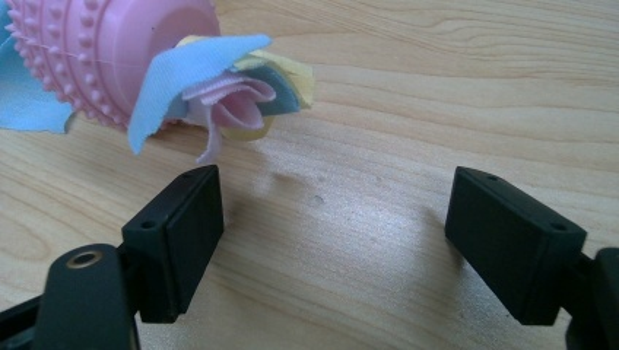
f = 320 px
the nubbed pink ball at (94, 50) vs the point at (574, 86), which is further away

The point at (574, 86)

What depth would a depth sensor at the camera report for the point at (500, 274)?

71 mm

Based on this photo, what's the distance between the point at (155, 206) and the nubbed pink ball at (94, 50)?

45 mm

